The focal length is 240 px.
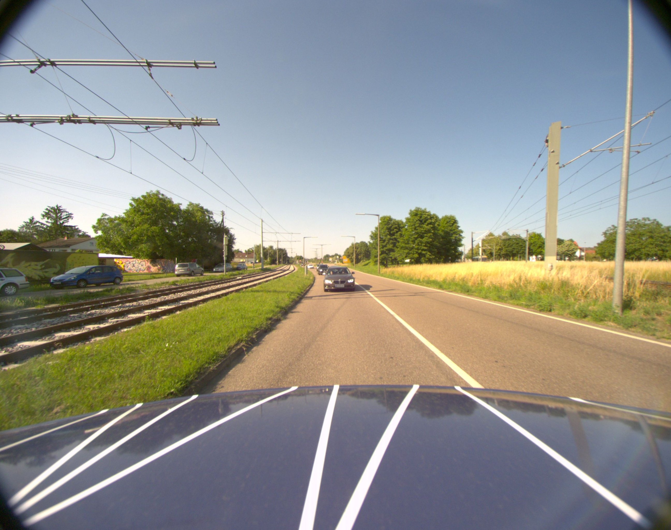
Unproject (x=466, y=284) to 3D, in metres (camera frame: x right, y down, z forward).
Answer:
(6.68, 0.88, 12.13)

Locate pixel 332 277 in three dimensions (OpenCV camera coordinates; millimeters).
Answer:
(-272, 550, 13877)

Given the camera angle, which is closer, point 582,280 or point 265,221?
point 582,280

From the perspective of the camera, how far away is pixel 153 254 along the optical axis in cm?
4112

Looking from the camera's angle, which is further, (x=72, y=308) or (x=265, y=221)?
(x=265, y=221)

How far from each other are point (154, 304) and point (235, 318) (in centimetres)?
624

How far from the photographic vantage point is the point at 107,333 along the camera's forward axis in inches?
237

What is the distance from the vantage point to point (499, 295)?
909 centimetres

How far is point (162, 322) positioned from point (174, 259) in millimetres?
36786

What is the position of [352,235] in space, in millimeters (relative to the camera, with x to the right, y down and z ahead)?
(4396, -8687, 64058)

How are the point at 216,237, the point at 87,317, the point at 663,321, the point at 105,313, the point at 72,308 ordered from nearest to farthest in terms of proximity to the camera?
the point at 663,321, the point at 87,317, the point at 105,313, the point at 72,308, the point at 216,237

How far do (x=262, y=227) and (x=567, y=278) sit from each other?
4458 centimetres

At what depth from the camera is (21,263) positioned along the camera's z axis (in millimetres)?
19908

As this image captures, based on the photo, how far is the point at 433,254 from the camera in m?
39.6

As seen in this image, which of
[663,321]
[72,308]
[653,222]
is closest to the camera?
[663,321]

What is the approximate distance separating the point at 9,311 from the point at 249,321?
9223 mm

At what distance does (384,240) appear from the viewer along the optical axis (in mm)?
48041

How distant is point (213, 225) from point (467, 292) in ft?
140

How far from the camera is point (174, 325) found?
18.2 feet

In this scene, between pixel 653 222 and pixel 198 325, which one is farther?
pixel 653 222

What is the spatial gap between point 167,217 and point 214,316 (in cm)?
4175

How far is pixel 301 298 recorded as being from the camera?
37.0 ft

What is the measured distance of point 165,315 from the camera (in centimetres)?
718
